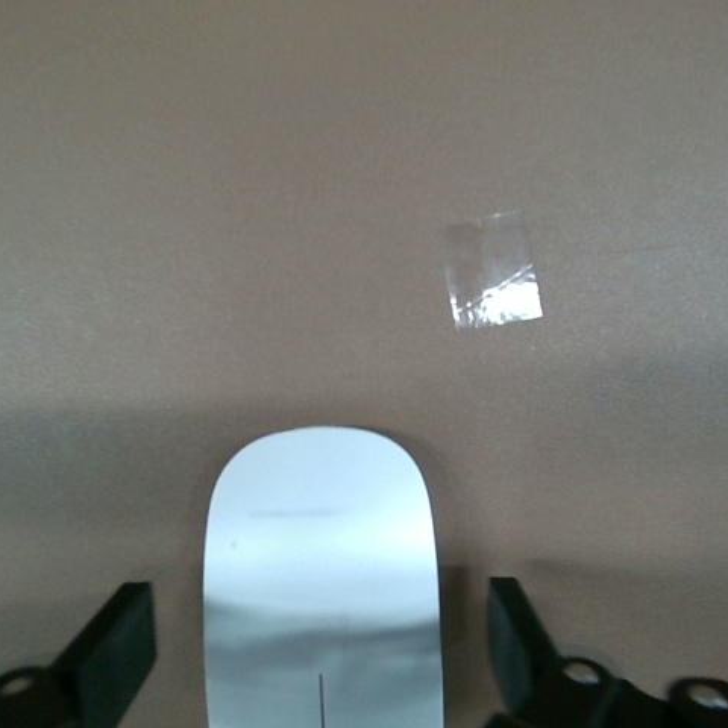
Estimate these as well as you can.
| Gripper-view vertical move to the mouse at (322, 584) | Up. |
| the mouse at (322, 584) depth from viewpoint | 14.7 cm. |
